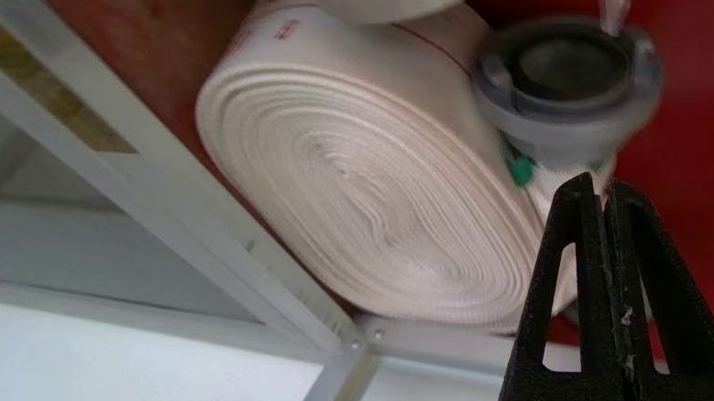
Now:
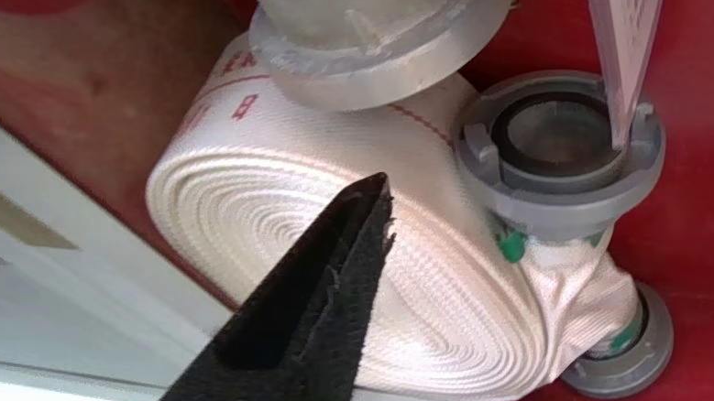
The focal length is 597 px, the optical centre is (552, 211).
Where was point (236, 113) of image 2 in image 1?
[279, 35]
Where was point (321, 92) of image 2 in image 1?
[358, 4]
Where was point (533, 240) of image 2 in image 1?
[541, 166]
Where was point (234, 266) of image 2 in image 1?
[268, 186]
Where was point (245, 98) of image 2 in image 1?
[286, 22]
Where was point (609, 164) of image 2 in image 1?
[611, 90]
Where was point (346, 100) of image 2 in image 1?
[380, 12]
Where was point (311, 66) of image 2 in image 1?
out of view
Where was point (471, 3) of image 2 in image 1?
out of view
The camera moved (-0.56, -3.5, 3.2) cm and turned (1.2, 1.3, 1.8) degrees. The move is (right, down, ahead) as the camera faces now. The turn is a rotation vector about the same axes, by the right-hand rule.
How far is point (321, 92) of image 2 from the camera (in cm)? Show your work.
Same point in image 1: (358, 4)
Lens distortion: small
With the camera's turn undone = (358, 4) rotated by (-1.2, -1.3, -1.8) degrees = (338, 23)
Disparity in y = 23 - 92 = -69 px
Pixels from centre = 23 - 211 = -188 px
Depth = (focal length × move down - pixels from centre × move ahead) / disparity = (597 × (-3.5) - (-188) × 3.2) / (-69) = (-2089.5 - (-601.6)) / (-69) = -1487.9 / (-69) = 21.6 cm
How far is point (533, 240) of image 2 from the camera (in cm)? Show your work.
Same point in image 1: (541, 166)
Lens distortion: small
With the camera's turn undone = (541, 166) rotated by (-1.2, -1.3, -1.8) degrees = (526, 179)
Disparity in y = 179 - 240 = -61 px
Pixels from centre = 179 - 211 = -32 px
Depth = (focal length × move down - pixels from centre × move ahead) / disparity = (597 × (-3.5) - (-32) × 3.2) / (-61) = (-2089.5 - (-102.4)) / (-61) = -1987.1 / (-61) = 32.6 cm
